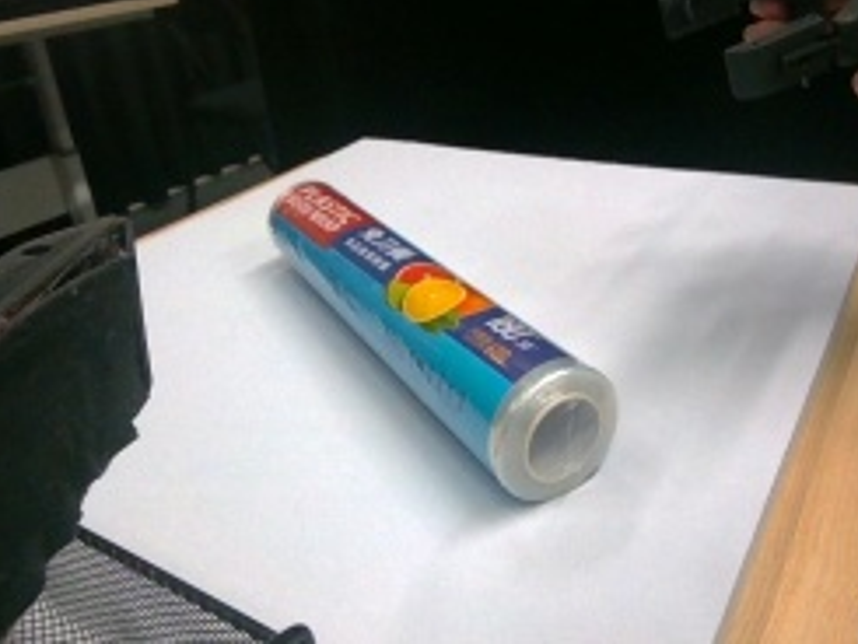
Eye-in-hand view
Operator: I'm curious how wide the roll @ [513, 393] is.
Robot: About 5.9cm.
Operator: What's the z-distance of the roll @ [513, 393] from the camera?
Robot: About 29.7cm.
